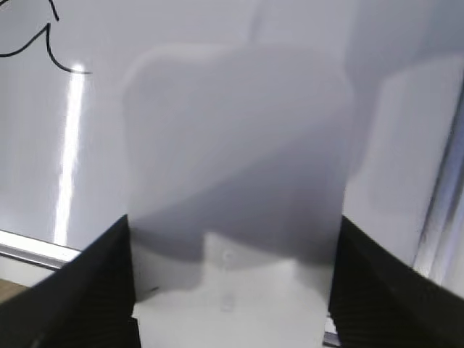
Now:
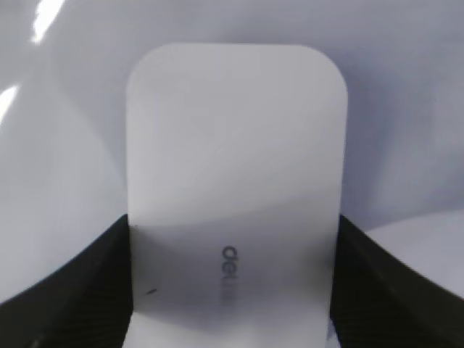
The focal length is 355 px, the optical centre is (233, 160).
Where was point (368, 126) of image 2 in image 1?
out of view
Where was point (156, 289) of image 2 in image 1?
moved
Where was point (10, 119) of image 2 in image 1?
out of view
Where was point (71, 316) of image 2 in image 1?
on the gripper
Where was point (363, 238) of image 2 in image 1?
on the gripper
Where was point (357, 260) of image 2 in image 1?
on the gripper
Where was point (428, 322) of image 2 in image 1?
on the gripper
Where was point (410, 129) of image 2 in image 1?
out of view
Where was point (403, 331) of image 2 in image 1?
on the gripper
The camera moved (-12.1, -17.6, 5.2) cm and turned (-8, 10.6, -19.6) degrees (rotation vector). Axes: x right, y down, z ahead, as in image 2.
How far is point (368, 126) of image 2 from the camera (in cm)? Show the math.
Same point in image 1: out of view, so can't triangulate
Depth ~ 13.1 cm
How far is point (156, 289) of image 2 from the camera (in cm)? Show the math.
Same point in image 1: it moved, so can't triangulate
Depth ~ 10.6 cm
